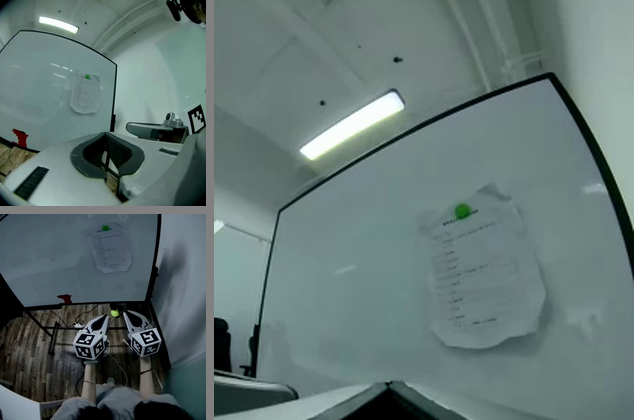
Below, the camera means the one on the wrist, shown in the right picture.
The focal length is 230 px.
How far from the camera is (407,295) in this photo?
45.4 centimetres

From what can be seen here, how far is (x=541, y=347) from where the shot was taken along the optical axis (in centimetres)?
29.4

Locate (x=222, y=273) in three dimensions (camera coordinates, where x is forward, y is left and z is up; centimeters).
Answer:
(214.4, 255.1, -65.8)

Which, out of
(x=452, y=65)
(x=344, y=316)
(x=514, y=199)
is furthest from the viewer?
(x=452, y=65)

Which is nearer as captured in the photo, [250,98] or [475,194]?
[475,194]

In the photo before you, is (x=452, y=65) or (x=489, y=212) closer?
(x=489, y=212)

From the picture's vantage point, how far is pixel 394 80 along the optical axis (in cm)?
248.2

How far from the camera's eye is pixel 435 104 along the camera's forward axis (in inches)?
108.38

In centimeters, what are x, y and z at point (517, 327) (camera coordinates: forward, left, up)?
(32.5, -15.7, -18.0)

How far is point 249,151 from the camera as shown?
2.97m

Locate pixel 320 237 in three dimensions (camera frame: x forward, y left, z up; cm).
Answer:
(72.4, 35.3, -8.1)

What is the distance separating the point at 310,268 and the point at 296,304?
142mm

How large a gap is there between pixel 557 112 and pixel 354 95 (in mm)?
2532

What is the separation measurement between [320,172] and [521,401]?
13.512ft

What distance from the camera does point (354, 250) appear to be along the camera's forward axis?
1.977 feet

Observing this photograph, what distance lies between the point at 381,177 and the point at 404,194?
128mm

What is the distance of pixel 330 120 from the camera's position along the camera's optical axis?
9.604 feet

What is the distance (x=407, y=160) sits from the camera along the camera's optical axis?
0.65 metres

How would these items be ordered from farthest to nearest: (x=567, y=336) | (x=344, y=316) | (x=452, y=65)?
(x=452, y=65) → (x=344, y=316) → (x=567, y=336)

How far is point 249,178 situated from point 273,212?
643 mm

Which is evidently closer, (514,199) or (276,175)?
(514,199)

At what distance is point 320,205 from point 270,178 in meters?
3.18

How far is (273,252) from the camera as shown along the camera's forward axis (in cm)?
90.2
